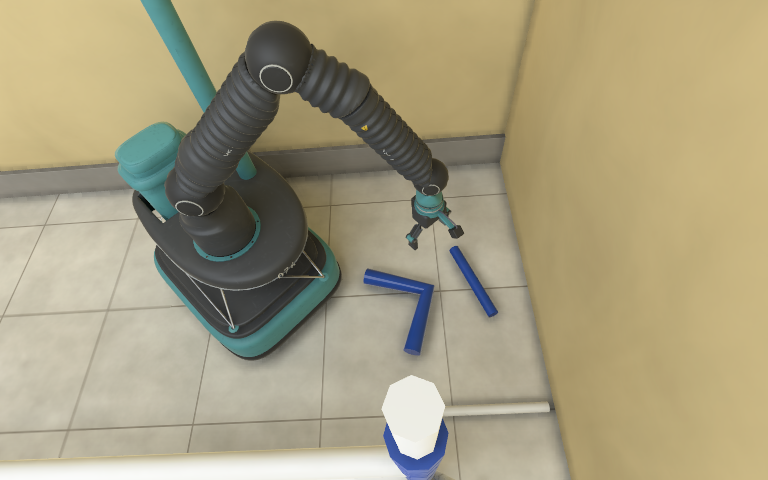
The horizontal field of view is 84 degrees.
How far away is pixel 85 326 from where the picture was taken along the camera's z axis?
1.363 meters

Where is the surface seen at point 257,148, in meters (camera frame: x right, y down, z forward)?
(-0.449, -0.325, 1.511)

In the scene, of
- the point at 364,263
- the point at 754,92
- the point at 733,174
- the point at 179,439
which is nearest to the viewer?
the point at 754,92

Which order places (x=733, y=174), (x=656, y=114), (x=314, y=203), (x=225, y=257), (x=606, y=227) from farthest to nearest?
(x=314, y=203), (x=225, y=257), (x=606, y=227), (x=656, y=114), (x=733, y=174)

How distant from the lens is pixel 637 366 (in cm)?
70.2

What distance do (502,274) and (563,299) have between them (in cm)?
33.4

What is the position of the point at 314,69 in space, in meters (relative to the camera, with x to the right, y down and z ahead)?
(-0.107, -0.262, 0.655)

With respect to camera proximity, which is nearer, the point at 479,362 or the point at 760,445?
the point at 760,445

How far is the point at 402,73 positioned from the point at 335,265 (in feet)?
1.982

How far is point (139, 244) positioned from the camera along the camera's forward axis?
1.513m

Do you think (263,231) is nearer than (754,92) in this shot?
No

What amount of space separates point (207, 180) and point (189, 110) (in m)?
0.658

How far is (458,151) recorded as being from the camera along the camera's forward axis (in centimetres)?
152.5

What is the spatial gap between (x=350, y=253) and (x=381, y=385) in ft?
1.456

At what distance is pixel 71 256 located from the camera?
150.9cm

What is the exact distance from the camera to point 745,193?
18.05 inches

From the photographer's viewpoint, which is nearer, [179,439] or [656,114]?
[656,114]

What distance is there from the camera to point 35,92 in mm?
1282

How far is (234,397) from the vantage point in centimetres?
121.2

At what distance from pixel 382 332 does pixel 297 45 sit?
870 millimetres

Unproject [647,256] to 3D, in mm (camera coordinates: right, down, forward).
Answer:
(404, 25, 652)

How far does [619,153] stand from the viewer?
716 mm

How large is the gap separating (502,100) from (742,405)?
1082mm
